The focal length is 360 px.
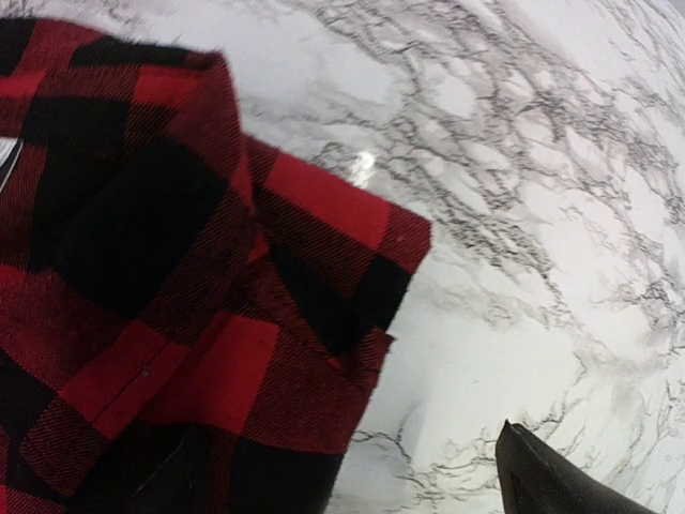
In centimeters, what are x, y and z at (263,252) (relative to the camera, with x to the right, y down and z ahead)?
(-2.5, -0.4, 10.3)

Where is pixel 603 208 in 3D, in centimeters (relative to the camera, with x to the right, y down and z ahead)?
(14.2, -3.1, 16.7)

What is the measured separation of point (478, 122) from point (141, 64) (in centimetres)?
13.5

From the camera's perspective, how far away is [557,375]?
15.4 cm

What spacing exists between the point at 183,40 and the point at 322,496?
7.27 inches

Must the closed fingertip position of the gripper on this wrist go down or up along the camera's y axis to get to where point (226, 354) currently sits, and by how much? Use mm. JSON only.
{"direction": "up", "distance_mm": 27}

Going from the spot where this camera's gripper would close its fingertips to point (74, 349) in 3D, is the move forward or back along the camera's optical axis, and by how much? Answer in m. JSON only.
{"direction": "back", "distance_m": 0.025}

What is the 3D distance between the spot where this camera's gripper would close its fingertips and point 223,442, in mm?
39

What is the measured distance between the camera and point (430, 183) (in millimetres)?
140

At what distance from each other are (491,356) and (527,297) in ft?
0.104

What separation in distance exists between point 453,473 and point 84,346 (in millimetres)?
149

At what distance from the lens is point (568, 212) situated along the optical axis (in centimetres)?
15.9

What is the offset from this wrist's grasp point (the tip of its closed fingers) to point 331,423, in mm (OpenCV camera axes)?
(-7, -3, 13)

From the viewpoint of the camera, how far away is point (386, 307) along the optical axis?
114 mm

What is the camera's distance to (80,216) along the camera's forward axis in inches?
2.43

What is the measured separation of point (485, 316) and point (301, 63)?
0.129m

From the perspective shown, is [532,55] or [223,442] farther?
[532,55]

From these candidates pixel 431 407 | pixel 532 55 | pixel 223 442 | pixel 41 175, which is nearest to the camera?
pixel 41 175

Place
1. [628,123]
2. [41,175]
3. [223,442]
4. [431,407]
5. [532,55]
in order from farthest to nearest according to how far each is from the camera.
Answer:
[628,123], [532,55], [431,407], [223,442], [41,175]

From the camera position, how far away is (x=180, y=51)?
76 millimetres

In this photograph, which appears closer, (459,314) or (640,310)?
(459,314)

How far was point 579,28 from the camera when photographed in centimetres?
17.6

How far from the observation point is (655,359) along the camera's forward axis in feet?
0.588

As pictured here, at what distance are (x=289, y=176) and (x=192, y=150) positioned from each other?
0.037 metres

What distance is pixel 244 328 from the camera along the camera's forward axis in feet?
0.328

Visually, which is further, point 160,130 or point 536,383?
point 536,383

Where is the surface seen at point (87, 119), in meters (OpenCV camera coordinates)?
(-0.068, -0.038, 0.072)
